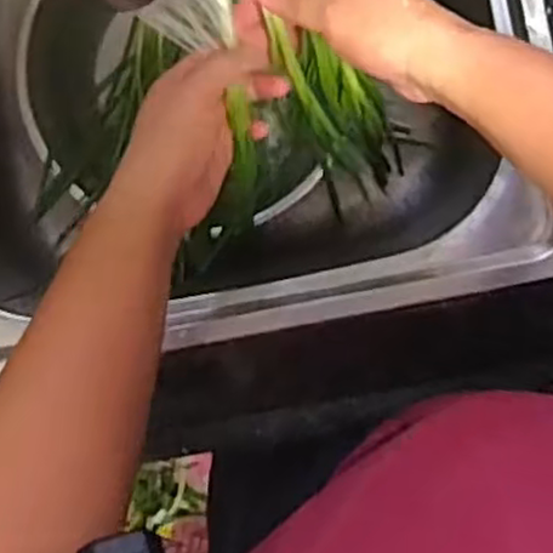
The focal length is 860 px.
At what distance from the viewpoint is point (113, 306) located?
42.5 centimetres

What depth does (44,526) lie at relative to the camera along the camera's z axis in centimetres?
37.6

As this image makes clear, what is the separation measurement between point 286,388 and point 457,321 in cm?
11.6

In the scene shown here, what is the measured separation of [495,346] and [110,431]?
0.266 meters

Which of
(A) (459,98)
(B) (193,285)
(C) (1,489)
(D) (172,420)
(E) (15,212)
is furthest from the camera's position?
(E) (15,212)

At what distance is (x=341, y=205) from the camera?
723 millimetres

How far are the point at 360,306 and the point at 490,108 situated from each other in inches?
7.58

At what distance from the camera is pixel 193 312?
22.65 inches

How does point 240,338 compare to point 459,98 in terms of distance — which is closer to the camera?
point 459,98

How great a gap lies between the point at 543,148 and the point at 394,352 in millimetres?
206

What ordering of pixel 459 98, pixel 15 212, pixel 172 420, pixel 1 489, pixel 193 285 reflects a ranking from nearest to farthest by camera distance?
pixel 1 489
pixel 459 98
pixel 172 420
pixel 193 285
pixel 15 212

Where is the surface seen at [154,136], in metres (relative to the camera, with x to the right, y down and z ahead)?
(-0.064, -0.074, 0.449)

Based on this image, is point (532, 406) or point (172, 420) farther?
point (172, 420)

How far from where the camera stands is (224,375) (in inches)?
21.89

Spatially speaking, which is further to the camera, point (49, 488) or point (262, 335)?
point (262, 335)

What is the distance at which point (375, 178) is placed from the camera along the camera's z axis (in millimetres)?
738

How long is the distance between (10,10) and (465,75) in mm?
448

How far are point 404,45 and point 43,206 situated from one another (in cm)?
34.6

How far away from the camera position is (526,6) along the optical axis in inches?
21.13

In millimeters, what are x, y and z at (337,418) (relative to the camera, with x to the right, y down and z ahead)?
(38, 88, 562)

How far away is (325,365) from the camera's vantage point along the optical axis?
22.13 inches

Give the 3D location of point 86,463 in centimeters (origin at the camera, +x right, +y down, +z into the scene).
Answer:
(-8.4, 8.2, 39.4)

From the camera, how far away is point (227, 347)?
0.556 metres
